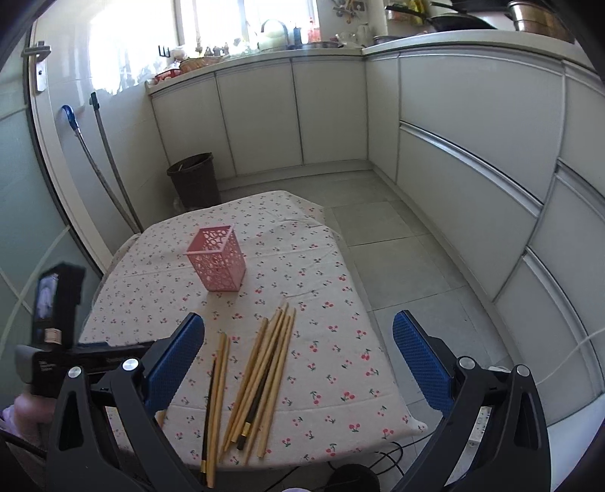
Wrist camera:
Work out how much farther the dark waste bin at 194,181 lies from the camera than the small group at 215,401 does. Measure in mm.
764 millimetres
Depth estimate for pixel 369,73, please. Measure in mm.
930 millimetres
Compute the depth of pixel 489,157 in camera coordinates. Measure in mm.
415 millimetres
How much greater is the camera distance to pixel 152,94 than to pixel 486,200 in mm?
425 millimetres
